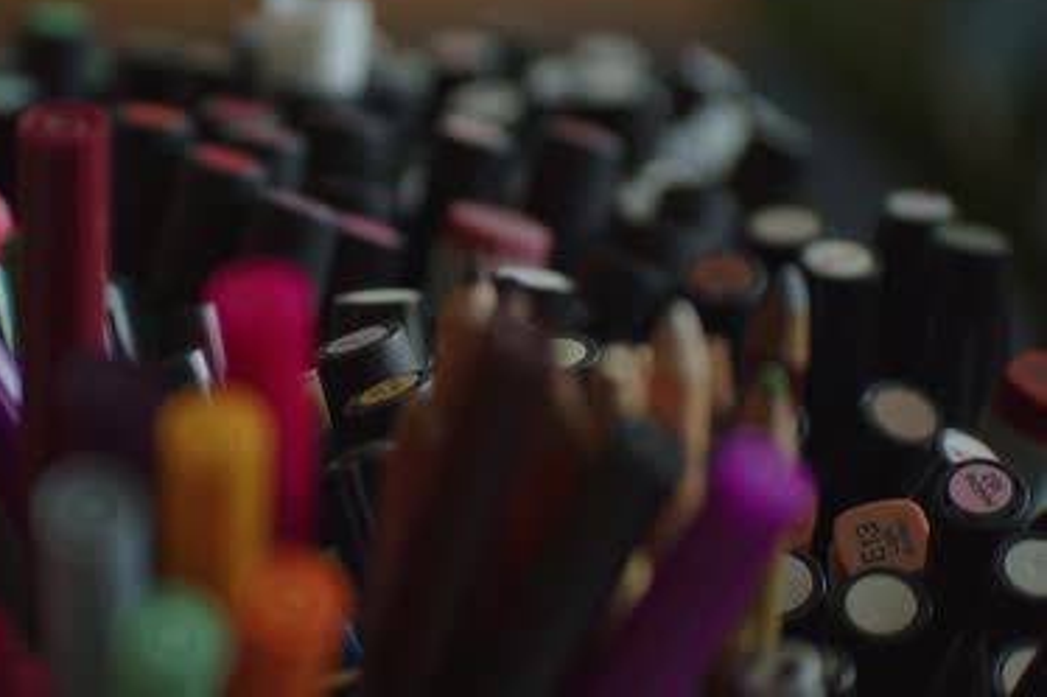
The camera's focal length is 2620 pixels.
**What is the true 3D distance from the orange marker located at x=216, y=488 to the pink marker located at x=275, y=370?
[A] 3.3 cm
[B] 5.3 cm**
A

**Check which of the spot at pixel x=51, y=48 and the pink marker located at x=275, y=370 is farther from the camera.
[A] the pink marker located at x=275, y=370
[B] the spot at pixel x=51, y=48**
B

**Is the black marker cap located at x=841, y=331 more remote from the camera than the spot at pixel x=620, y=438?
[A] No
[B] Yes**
B

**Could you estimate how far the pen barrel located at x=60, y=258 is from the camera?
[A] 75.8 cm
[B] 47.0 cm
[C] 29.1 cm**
C

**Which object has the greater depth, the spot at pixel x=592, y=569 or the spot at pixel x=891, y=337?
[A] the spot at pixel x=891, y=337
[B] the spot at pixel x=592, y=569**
A

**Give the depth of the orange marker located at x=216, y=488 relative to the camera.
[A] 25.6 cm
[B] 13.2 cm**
A

